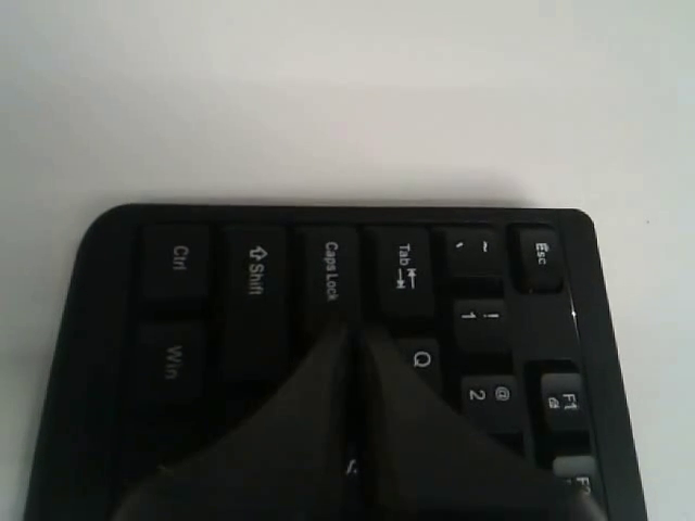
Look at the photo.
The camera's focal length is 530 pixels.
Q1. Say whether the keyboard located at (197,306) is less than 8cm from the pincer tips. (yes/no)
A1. yes

